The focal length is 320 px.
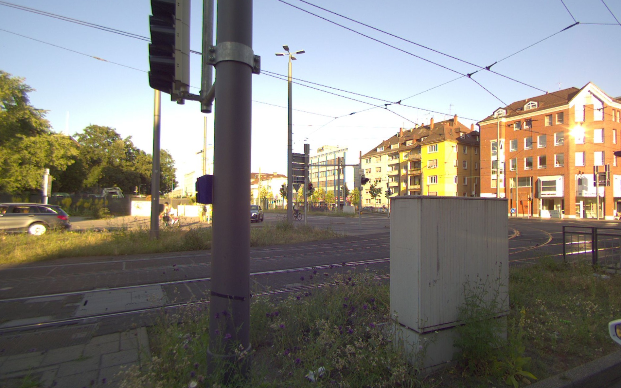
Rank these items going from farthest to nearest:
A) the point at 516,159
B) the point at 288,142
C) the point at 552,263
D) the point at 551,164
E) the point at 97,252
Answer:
the point at 516,159
the point at 551,164
the point at 288,142
the point at 97,252
the point at 552,263

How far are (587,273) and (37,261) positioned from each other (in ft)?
38.8

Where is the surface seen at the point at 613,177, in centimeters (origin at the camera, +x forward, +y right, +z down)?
(4801, 4537, -242)

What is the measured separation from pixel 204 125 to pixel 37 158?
30058 millimetres

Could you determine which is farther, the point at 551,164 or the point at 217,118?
the point at 551,164

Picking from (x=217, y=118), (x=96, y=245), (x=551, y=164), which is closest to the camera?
(x=217, y=118)

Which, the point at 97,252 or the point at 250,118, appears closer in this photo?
the point at 250,118

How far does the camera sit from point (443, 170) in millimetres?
66543

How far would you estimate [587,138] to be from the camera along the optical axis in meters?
48.6

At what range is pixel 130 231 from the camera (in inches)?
464

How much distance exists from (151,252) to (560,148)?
2370 inches

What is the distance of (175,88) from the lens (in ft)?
9.82

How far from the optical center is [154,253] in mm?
8992

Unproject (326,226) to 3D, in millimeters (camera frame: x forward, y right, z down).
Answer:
(16524, 809, 1617)

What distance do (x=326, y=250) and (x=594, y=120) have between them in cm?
5869

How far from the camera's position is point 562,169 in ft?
163

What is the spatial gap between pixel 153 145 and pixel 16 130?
5412 cm

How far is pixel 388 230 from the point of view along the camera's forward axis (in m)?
2.88

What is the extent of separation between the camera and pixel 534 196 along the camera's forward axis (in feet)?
174

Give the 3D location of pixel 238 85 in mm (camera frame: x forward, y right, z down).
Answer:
(2225, -498, -720)

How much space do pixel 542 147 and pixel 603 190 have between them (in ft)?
33.0

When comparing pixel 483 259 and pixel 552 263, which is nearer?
pixel 552 263

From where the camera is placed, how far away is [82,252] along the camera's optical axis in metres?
8.80
